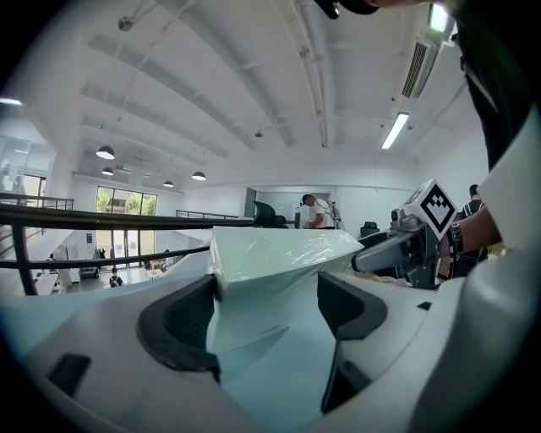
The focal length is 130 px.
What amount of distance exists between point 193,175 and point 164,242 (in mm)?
5098

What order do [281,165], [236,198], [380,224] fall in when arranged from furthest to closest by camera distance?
1. [236,198]
2. [281,165]
3. [380,224]

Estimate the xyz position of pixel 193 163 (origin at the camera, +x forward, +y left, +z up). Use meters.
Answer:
(5.232, 3.433, 2.308)

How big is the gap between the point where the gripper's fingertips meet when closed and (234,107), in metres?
3.886

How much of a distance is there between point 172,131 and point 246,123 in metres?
2.402

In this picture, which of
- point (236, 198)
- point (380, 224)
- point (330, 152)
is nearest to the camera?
point (380, 224)

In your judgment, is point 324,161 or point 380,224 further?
point 324,161

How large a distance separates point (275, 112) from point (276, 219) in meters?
2.809

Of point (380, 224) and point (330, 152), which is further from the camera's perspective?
point (330, 152)

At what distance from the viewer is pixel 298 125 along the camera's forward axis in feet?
10.272

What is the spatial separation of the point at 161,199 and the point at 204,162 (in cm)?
330.3

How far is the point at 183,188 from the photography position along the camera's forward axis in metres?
6.553

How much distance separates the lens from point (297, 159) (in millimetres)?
4082

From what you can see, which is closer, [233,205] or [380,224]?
[380,224]

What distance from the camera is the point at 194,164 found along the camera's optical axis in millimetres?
5347

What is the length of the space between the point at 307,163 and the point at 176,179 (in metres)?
6.567

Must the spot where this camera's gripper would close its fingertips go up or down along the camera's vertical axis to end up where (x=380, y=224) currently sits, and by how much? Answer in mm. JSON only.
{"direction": "down", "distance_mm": 265}

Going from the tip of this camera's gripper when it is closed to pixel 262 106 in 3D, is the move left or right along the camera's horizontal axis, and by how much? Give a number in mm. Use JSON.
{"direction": "left", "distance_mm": 130}

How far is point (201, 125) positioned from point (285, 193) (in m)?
4.279

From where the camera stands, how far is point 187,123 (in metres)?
3.088

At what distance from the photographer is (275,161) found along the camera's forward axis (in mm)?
4430

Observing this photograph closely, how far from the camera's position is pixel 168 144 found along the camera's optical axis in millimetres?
3794

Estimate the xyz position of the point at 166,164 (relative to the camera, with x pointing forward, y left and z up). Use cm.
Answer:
(502.5, 490.5, 237.2)

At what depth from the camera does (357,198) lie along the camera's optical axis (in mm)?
3237

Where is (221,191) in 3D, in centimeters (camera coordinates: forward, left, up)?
(549.1, 206.3, 97.3)

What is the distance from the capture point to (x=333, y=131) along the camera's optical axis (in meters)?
2.816

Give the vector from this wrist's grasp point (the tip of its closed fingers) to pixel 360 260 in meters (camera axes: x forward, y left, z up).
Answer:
(0.025, -0.109, -0.006)
